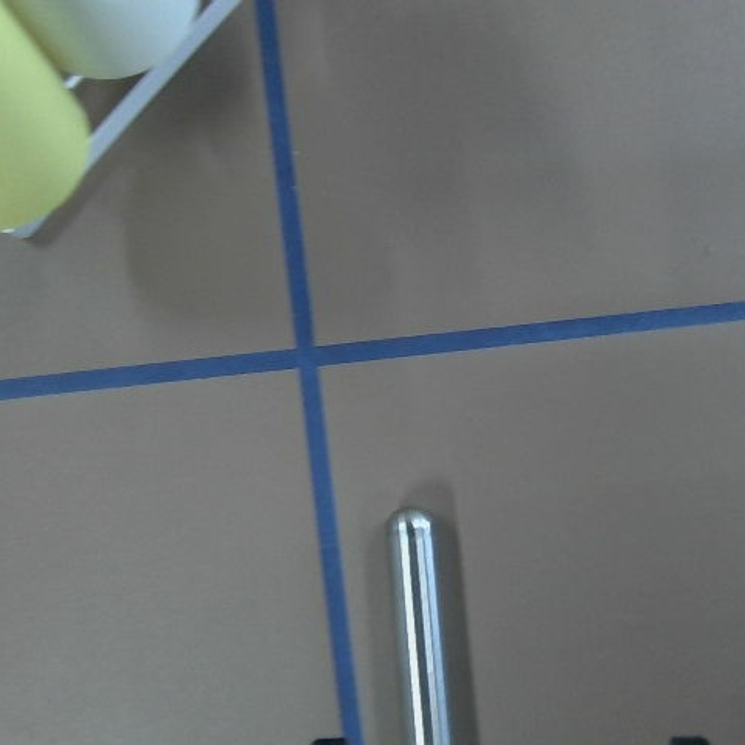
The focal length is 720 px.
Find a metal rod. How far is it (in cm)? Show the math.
Pixel: (412, 526)
Edges: (397, 629), (441, 625)
Apparent size = sqrt((441 - 397)^2 + (629 - 625)^2) = 44 px
Real size ≈ 2.0 cm
Distance from the camera = focal length * real size / apparent size = 720 * 2.0 / 44 = 32.7 cm
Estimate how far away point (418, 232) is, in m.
0.36
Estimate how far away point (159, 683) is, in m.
0.35
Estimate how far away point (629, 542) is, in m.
0.36
